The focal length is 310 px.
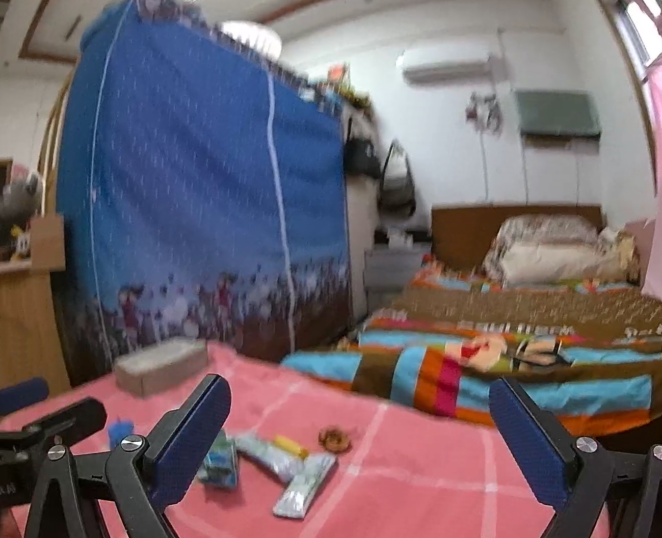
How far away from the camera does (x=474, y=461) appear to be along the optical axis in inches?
7.44

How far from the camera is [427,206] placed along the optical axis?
241.0cm

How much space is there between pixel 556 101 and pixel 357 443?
2.701m

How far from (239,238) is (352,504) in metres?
0.987

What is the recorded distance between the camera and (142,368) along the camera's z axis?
32.2 centimetres

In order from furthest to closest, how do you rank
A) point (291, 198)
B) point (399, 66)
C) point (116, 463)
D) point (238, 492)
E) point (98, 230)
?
point (399, 66) → point (291, 198) → point (98, 230) → point (238, 492) → point (116, 463)

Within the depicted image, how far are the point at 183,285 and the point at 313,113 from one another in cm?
117.5

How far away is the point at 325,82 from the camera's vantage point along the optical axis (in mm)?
2539

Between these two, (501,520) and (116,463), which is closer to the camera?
(116,463)

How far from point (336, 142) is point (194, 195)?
3.704ft

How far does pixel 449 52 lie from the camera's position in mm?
2003

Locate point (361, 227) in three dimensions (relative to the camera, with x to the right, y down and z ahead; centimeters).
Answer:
(21.1, -29.0, 217.3)

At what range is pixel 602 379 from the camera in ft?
1.198

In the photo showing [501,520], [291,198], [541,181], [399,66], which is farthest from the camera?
[399,66]

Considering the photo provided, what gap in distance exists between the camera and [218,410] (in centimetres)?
9.5

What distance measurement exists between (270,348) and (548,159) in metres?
2.345

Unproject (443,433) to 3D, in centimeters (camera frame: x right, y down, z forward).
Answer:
(9.6, 14.3, 23.3)

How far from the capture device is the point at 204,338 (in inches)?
35.68

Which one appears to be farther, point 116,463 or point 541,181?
point 541,181

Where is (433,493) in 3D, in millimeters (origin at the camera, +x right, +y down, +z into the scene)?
(66, 150, 162)

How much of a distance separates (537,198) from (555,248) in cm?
70.8

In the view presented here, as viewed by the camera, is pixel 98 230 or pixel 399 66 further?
pixel 399 66

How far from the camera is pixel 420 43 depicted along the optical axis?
7.369ft
